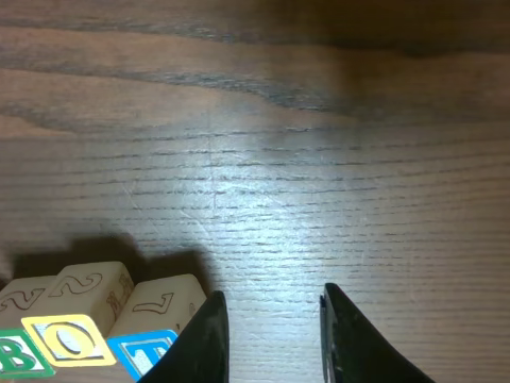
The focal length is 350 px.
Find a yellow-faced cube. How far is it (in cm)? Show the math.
Location: (69, 320)
Endpoints: (37, 302), (115, 320)
Size in the image = sqrt((115 - 37)^2 + (320 - 302)^2) = 80 px
Real size: about 3.2 cm
Distance from the camera = focal length * real size / size in the image = 350 * 3.2 / 80 = 14.0 cm
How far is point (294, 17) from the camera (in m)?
0.102
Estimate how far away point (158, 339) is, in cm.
13.1
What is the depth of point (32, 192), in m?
0.139
